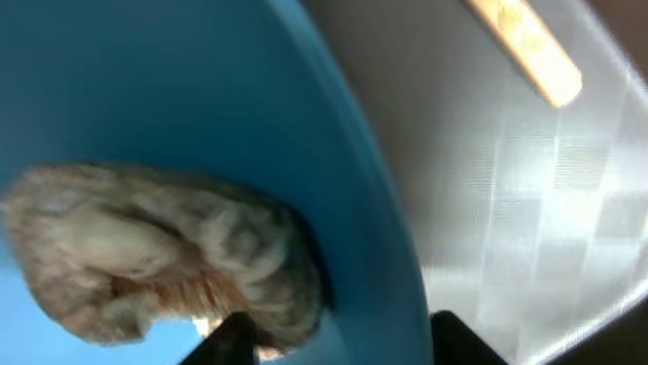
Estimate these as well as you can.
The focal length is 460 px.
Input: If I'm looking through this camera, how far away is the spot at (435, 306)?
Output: 11.4 cm
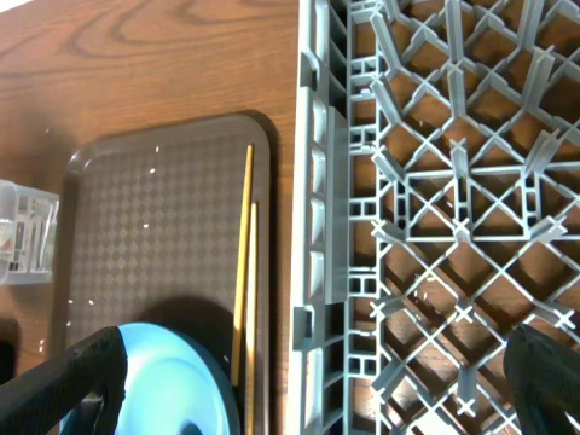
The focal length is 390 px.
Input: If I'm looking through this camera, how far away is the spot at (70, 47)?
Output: 57.7 cm
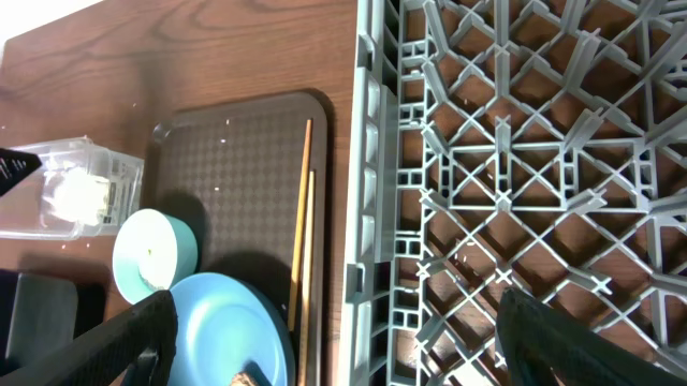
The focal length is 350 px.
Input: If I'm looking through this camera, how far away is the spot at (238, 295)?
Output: 38.7 cm
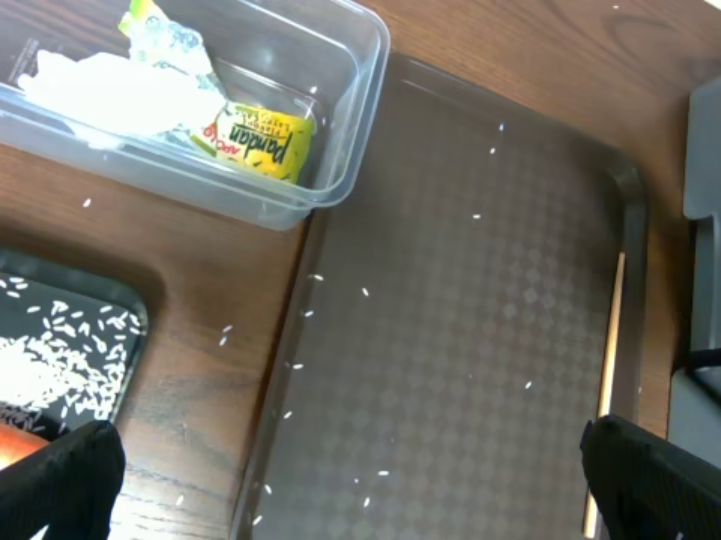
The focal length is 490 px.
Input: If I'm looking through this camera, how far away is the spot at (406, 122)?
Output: 39.9 cm
